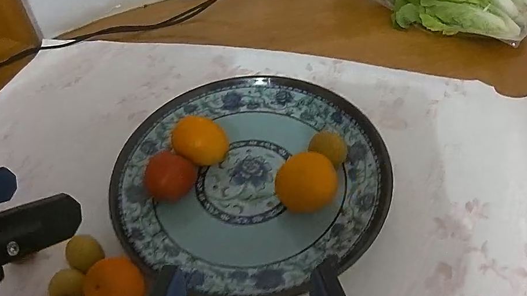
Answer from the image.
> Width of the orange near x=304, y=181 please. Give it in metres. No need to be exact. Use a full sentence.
Width-wise, the orange near x=304, y=181 comes in at 0.03 metres.
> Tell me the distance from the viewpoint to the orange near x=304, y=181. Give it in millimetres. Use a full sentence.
The orange near x=304, y=181 sits 191 millimetres from the camera.
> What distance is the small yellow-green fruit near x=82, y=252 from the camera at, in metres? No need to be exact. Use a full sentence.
The distance from the camera to the small yellow-green fruit near x=82, y=252 is 0.19 metres.
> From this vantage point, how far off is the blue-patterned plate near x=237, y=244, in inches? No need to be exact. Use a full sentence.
The z-distance from the camera to the blue-patterned plate near x=237, y=244 is 8 inches.
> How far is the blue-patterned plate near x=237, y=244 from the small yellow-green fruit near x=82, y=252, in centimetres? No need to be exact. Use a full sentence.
A straight line from the blue-patterned plate near x=237, y=244 to the small yellow-green fruit near x=82, y=252 would be 9 centimetres long.
